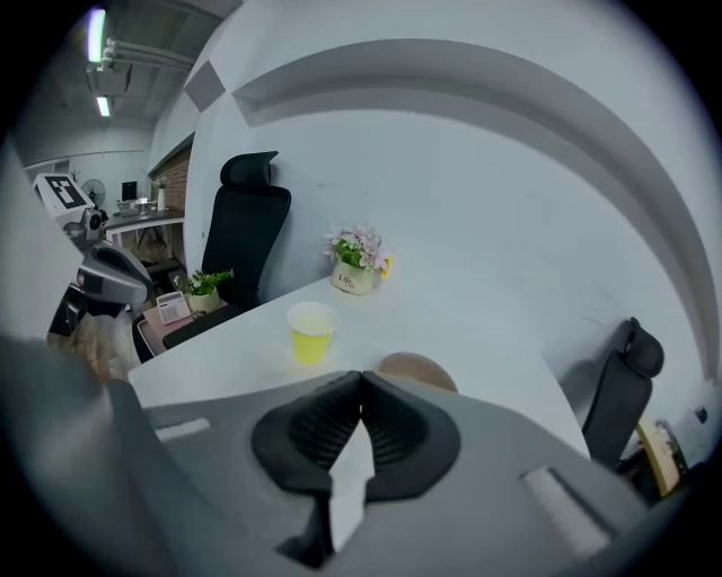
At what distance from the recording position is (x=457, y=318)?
48.6 cm

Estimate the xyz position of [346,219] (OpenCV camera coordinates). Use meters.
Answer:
(-0.051, -0.228, 0.539)

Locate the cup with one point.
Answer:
(311, 331)

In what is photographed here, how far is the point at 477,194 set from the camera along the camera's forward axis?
1.204 feet

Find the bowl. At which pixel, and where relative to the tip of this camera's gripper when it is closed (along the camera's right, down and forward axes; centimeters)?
[414,370], offset (8.4, 6.9, 12.5)

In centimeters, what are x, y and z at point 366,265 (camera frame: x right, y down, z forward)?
(0.9, -5.4, 40.4)

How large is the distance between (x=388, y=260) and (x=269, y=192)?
0.512m

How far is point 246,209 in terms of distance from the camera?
580mm

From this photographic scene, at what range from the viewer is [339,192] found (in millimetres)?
522

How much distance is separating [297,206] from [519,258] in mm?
760

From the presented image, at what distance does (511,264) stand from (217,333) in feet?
2.243

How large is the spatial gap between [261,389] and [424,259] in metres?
0.481

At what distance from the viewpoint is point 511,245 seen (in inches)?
14.38

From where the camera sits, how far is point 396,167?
429 millimetres

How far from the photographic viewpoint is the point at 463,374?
0.928ft

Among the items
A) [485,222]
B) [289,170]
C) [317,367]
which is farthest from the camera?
[289,170]

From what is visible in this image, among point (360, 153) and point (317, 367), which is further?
point (360, 153)

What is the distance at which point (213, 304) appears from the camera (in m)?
0.564

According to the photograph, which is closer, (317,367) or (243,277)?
(317,367)
